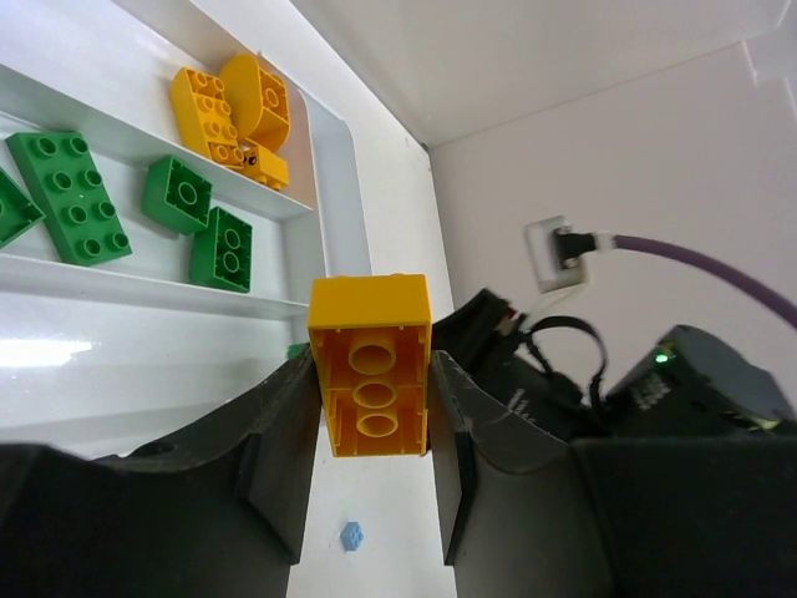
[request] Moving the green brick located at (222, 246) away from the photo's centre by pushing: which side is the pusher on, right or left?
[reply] Right
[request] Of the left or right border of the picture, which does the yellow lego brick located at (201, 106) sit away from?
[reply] Right
